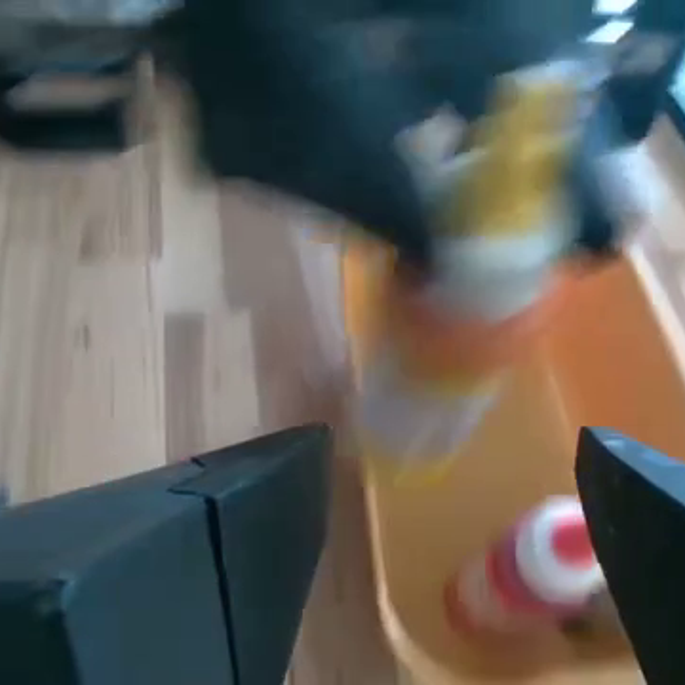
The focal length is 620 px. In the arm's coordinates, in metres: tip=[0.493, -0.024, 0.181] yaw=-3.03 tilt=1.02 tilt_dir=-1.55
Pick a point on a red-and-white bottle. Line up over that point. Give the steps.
Red-and-white bottle: pixel (547, 552)
Spot straight below the gripper: (363, 657)
Offset right in the image ≈ 0.049 m
Offset up in the image ≈ 0.015 m
Image right, in the arm's axes = (cos(yaw), sin(yaw)) = (cos(-3.03), sin(-3.03)) = (-0.994, -0.111)
Image up, in the arm's axes = (-sin(yaw), cos(yaw)) = (0.111, -0.994)
Move = offset right × image right + offset up × image up = 0.049 × (-0.994, -0.111) + 0.015 × (0.111, -0.994) = (-0.047, -0.020) m
New position = tip + move = (0.493, -0.024) + (-0.047, -0.020) = (0.446, -0.044) m
Distance to move = √((-0.047)² + (-0.020)²) = 0.051 m
Already lined up (within 0.02 m)? 0.051 ≥ 0.02, so no
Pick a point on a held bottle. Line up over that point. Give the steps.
Held bottle: pixel (499, 172)
Spot straight below the gripper: (363, 657)
Offset right in the image ≈ -0.001 m
Offset up in the image ≈ 0.028 m
Image right, in the arm's axes = (cos(yaw), sin(yaw)) = (cos(-3.03), sin(-3.03)) = (-0.994, -0.111)
Image up, in the arm's axes = (-sin(yaw), cos(yaw)) = (0.111, -0.994)
Move = offset right × image right + offset up × image up = -0.001 × (-0.994, -0.111) + 0.028 × (0.111, -0.994) = (0.004, -0.028) m
New position = tip + move = (0.493, -0.024) + (0.004, -0.028) = (0.497, -0.052) m
Distance to move = √(0.004² + (-0.028)²) = 0.028 m
Already lined up (within 0.02 m)? 0.028 ≥ 0.02, so no
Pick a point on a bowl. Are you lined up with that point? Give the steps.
Bowl: pixel (623, 381)
Spot straight below the gripper: (363, 657)
Offset right in the image ≈ 0.121 m
Offset up in the image ≈ 0.122 m
Image right, in the arm's axes = (cos(yaw), sin(yaw)) = (cos(-3.03), sin(-3.03)) = (-0.994, -0.111)
Image up, in the arm's axes = (-sin(yaw), cos(yaw)) = (0.111, -0.994)
Move = offset right × image right + offset up × image up = 0.121 × (-0.994, -0.111) + 0.122 × (0.111, -0.994) = (-0.107, -0.135) m
New position = tip + move = (0.493, -0.024) + (-0.107, -0.135) = (0.386, -0.159) m
Distance to move = √((-0.107)² + (-0.135)²) = 0.172 m
Lined up (within 0.02 m)? 0.172 ≥ 0.02, so no
